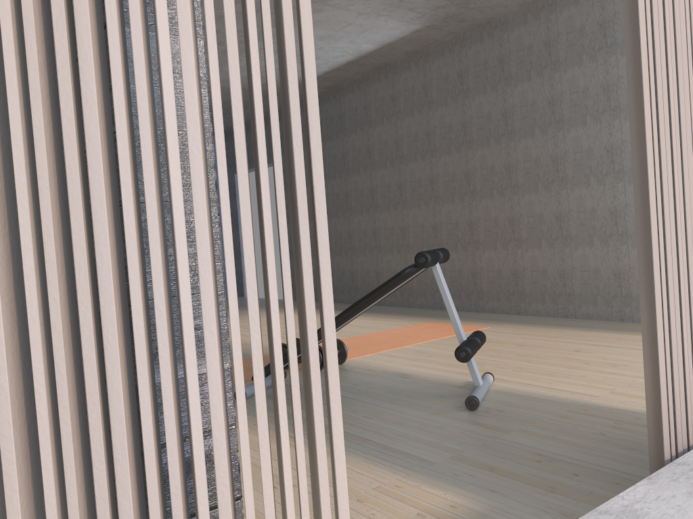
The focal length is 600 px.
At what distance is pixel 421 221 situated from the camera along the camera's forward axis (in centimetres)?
657

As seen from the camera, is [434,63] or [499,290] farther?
[434,63]

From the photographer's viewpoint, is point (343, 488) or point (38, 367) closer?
point (38, 367)

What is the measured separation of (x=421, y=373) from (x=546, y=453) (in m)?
1.43

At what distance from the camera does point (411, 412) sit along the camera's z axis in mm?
2810

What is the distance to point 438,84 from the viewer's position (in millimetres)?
6210

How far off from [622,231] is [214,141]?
286 inches

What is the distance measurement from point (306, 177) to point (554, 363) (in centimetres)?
532

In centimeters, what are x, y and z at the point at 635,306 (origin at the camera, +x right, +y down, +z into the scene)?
(229, 37, 475)

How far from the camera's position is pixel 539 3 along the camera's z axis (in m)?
5.21

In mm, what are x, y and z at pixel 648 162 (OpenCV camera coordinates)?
(706, -227, 1403)

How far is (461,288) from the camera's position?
6.18m

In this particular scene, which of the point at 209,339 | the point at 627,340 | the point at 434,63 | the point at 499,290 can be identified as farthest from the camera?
the point at 434,63

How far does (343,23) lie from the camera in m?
5.37

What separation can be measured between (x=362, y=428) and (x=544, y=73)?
3886 mm

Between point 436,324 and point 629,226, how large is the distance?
1.79 metres

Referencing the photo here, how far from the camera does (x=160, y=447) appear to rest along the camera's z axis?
2.40 ft

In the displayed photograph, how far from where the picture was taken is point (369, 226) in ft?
23.9

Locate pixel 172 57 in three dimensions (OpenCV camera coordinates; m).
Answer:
(-0.36, -0.42, 1.24)

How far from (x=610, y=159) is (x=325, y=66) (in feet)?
10.7

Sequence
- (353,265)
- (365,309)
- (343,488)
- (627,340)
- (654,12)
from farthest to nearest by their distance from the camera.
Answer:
(353,265)
(627,340)
(365,309)
(654,12)
(343,488)

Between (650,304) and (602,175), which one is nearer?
(650,304)

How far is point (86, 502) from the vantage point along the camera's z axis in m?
0.66
